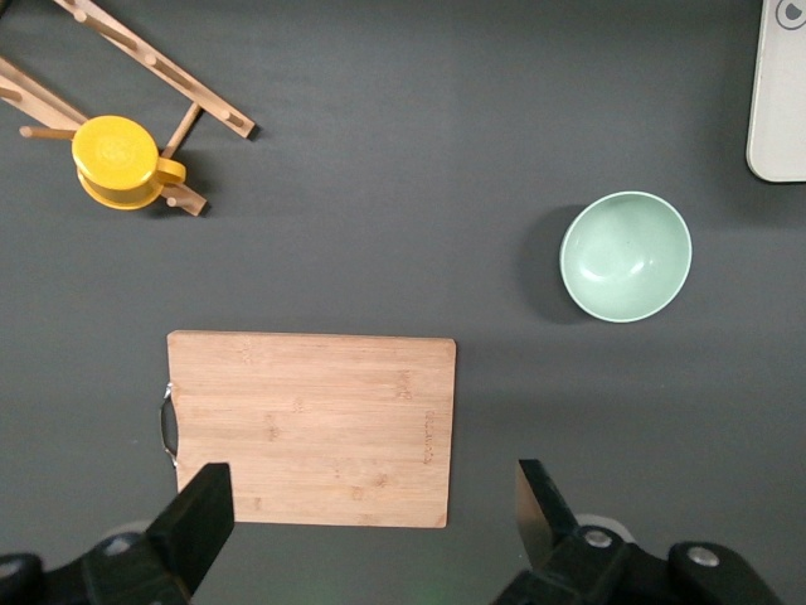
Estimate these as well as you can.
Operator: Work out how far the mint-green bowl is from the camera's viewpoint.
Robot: Approx. 0.540 metres.
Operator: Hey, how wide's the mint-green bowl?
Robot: Approx. 0.132 metres.
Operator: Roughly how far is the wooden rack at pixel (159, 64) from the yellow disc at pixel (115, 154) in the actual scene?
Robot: Approx. 0.087 metres.
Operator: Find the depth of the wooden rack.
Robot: Approx. 0.417 metres.
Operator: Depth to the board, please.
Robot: Approx. 0.578 metres.
